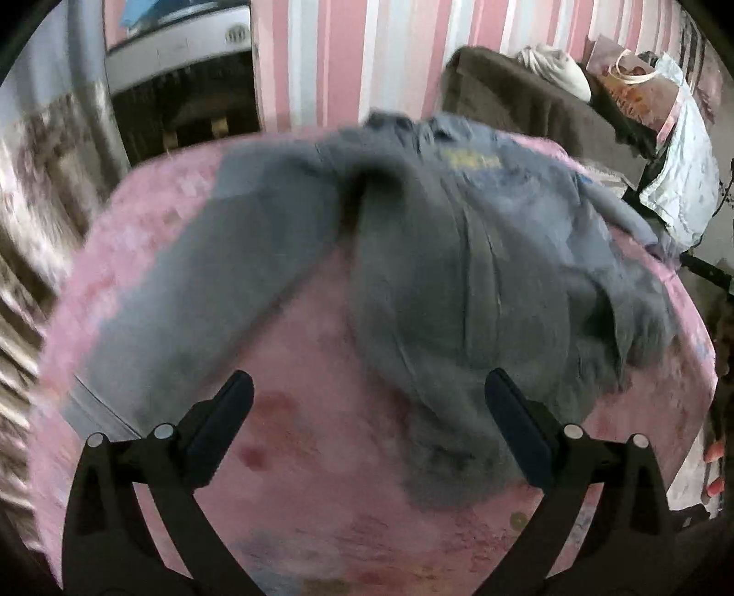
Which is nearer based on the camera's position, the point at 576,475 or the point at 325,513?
the point at 576,475

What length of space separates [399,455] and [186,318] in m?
0.19

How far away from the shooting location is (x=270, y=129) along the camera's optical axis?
2.739 feet

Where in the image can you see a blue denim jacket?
[459, 257]

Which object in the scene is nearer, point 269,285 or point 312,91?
point 269,285

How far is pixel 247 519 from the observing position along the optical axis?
0.399 ft

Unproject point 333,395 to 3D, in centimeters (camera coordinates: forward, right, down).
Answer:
(17.9, -2.3, 6.7)

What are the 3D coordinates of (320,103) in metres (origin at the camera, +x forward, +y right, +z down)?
(0.805, -0.161, -0.658)

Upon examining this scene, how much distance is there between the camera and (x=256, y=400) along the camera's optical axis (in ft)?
0.56

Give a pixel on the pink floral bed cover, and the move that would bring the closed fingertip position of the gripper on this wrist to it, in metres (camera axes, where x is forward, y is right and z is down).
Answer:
[321, 459], offset (0.022, -0.028, 0.067)

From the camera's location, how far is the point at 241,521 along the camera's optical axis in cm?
12.0

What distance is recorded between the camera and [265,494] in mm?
134

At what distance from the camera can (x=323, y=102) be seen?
2.650 feet

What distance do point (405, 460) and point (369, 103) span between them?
3.443 feet

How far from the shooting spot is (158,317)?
7.67 inches

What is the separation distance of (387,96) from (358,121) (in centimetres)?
14.6

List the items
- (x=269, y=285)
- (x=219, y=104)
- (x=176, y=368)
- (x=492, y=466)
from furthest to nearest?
(x=219, y=104) > (x=269, y=285) > (x=176, y=368) > (x=492, y=466)

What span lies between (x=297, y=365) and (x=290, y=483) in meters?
0.08

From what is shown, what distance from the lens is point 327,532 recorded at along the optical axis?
123 mm
